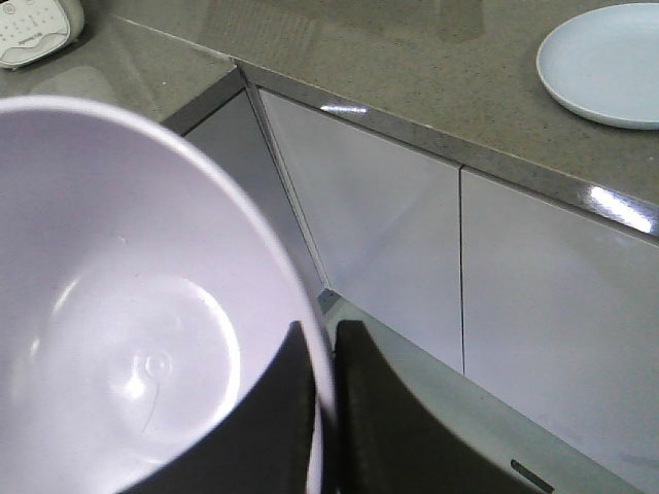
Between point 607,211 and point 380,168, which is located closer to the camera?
point 607,211

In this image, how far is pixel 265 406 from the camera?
80mm

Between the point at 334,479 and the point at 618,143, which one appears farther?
the point at 618,143

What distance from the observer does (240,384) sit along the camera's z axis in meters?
0.155

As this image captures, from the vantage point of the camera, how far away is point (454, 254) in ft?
2.675

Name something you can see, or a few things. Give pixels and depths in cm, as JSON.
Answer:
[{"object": "white cooker", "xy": [36, 21], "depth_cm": 92.5}, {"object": "lavender bowl", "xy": [125, 298], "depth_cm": 16.4}]

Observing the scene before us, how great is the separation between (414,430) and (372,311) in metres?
1.232

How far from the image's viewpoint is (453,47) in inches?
28.38

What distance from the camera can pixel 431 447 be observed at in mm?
69

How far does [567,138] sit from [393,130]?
8.42 inches

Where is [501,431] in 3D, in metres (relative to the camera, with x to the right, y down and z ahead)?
(0.405, 0.470, 1.194)

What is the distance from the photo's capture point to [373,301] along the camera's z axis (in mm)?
1228

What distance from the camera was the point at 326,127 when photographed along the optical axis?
0.806m

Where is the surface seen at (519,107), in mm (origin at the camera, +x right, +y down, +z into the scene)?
(229, -146, 612)

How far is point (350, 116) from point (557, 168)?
29.8 cm

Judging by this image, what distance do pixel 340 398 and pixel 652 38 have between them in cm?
70.8

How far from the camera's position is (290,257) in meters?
0.117

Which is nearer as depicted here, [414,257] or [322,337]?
[322,337]
